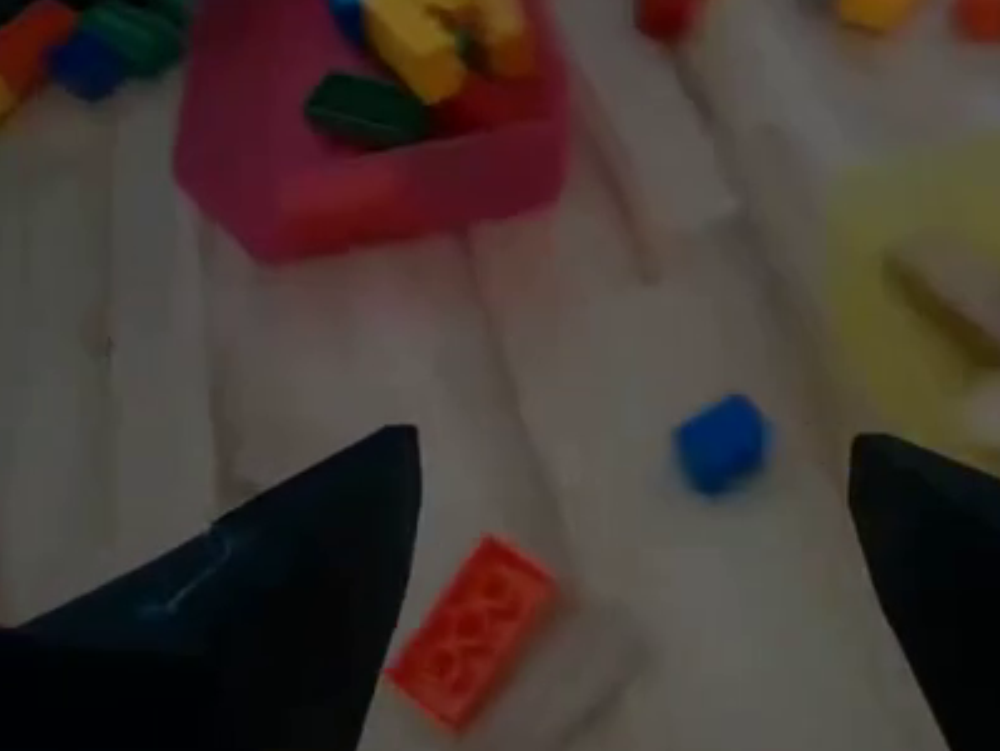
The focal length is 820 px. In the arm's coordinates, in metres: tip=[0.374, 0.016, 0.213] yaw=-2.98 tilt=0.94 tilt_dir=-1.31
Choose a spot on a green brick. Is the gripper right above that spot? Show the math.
Green brick: at (363, 111)
Going straight down, the gripper lands at: (676, 700)
Offset right in the picture ≈ -0.146 m
Offset up in the picture ≈ 0.286 m
Picture right, in the arm's axes = (cos(yaw), sin(yaw)) = (cos(-2.98), sin(-2.98)) = (-0.987, -0.161)
Picture up, in the arm's axes = (-sin(yaw), cos(yaw)) = (0.161, -0.987)
Move = offset right · picture right + offset up · picture up = -0.146 · (-0.987, -0.161) + 0.286 · (0.161, -0.987) = (0.190, -0.259) m
New position = tip + move = (0.374, 0.016) + (0.190, -0.259) = (0.564, -0.243) m
Distance to move = √(0.190² + (-0.259)²) = 0.321 m
Lined up (within 0.02 m)? 0.321 ≥ 0.02, so no
